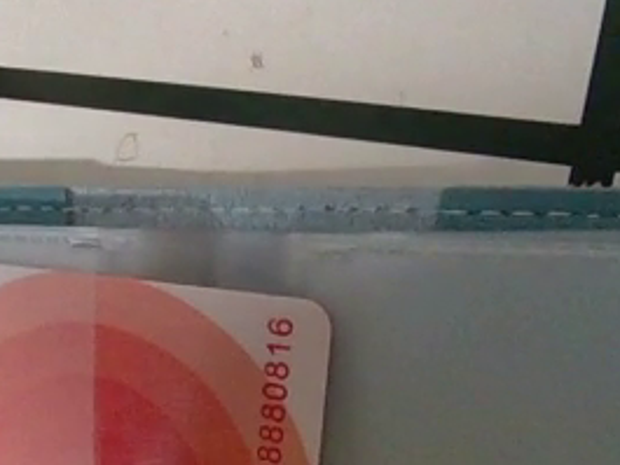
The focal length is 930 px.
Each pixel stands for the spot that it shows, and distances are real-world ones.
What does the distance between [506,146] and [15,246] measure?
5.5cm

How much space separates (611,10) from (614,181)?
0.016 m

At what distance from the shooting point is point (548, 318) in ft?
0.311

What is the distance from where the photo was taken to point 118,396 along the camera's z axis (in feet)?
0.330

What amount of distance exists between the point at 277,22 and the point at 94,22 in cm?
2.4

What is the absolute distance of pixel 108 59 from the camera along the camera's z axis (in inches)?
4.42

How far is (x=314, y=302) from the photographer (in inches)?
3.84

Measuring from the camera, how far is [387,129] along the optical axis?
0.336 feet

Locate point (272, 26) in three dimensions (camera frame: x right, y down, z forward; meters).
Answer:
(-0.004, -0.023, 0.106)

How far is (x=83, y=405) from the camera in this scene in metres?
0.102

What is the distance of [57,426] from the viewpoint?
10.3 cm

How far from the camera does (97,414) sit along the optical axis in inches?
3.98

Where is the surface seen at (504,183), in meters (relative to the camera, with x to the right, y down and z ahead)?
(0.019, -0.005, 0.099)

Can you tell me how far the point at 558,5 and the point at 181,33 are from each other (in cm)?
4.1

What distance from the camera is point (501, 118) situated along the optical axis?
0.324 feet

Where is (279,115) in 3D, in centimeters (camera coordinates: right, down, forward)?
(-0.4, -1.3, 10.6)
